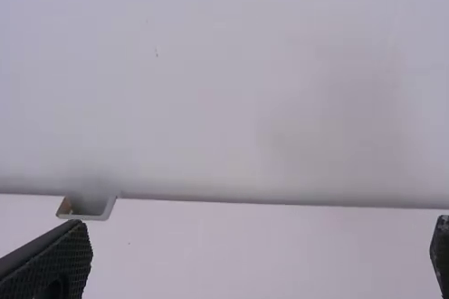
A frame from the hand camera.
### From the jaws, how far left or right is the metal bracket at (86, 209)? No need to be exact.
left by 23 centimetres

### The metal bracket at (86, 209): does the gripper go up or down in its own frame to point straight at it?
down

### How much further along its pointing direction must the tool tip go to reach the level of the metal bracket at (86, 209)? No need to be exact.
29 centimetres

